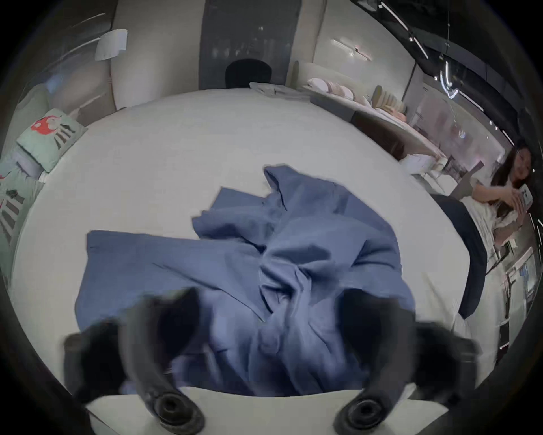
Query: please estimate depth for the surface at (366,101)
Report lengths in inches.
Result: Roughly 89.2 inches.
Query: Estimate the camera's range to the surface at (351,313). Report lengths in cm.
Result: Roughly 7.6 centimetres.
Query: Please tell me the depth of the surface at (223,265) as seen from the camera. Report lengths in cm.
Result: Roughly 14.7 centimetres.
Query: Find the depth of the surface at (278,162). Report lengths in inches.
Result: Roughly 11.4 inches.
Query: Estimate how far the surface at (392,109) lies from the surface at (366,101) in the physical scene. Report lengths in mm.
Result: Roughly 1579 millimetres.
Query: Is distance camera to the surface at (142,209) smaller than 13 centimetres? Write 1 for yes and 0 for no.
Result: 0
